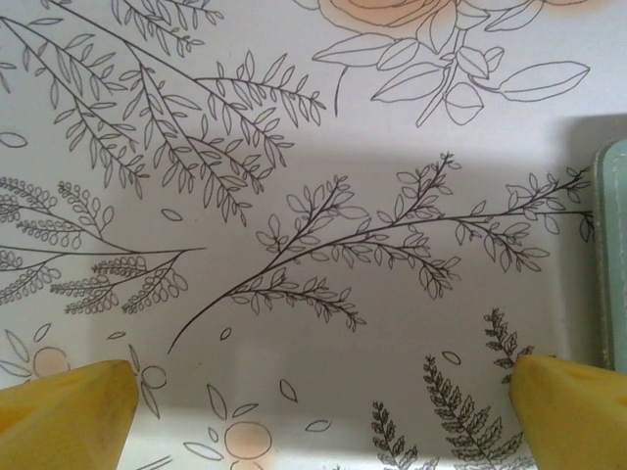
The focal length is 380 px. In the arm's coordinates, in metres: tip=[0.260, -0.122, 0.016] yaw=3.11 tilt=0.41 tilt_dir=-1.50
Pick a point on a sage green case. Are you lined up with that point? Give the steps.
Sage green case: pixel (610, 162)
Spot straight below the gripper: (324, 367)
Offset right in the image ≈ 0.063 m
Offset up in the image ≈ 0.049 m
Image right, in the arm's axes = (cos(yaw), sin(yaw)) = (cos(3.11), sin(3.11)) = (-1.000, 0.032)
Image up, in the arm's axes = (-sin(yaw), cos(yaw)) = (-0.032, -1.000)
Move = offset right × image right + offset up × image up = 0.063 × (-1.000, 0.032) + 0.049 × (-0.032, -1.000) = (-0.065, -0.047) m
Goal = tip + move = (0.260, -0.122) + (-0.065, -0.047) = (0.195, -0.169) m
Length of the move = √((-0.065)² + (-0.047)²) = 0.080 m
Lined up (within 0.02 m)? 0.080 ≥ 0.02, so no
